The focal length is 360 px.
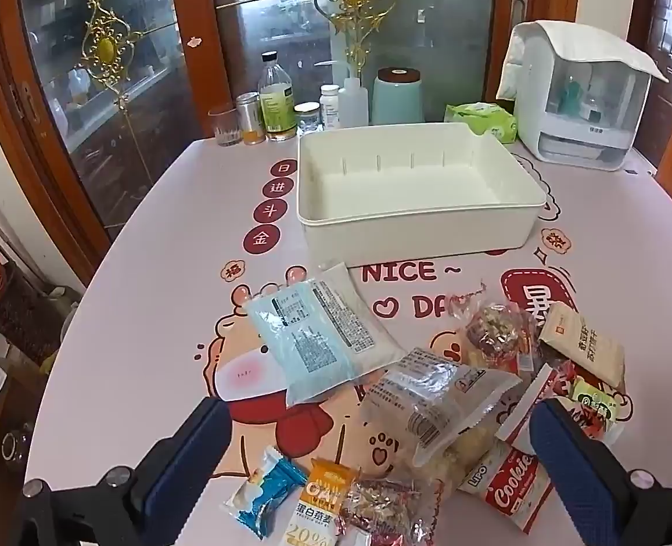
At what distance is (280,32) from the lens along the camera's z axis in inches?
25.96

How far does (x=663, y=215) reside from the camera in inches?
19.47

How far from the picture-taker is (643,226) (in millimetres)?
476

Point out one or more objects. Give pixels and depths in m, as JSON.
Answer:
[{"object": "empty white bin", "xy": [419, 223], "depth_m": 0.403}, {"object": "oat bar", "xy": [312, 528], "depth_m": 0.240}, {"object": "beige cracker bag", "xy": [590, 348], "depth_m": 0.309}, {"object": "pink table", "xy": [639, 267], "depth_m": 0.411}, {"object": "white appliance", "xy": [575, 99], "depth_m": 0.522}, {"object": "pale blue packet", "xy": [315, 340], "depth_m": 0.357}]

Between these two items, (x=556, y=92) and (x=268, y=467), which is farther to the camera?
(x=556, y=92)

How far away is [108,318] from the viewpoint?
45.1 centimetres

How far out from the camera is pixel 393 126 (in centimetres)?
55.7

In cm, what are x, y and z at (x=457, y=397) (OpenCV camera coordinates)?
(9.2, 9.5, 25.0)

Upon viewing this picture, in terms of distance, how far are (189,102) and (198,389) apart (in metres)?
0.78

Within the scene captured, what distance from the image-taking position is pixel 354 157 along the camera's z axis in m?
0.59

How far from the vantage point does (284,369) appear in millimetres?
336

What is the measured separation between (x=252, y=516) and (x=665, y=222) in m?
0.82

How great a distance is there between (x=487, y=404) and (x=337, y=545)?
0.581 feet

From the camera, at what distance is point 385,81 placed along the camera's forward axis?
2.088 feet

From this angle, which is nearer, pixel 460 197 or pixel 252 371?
pixel 252 371

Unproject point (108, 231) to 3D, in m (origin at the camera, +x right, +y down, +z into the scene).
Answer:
(-0.857, -0.169, 1.138)

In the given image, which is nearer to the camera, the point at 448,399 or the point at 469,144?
the point at 448,399

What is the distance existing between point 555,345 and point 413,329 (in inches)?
6.24
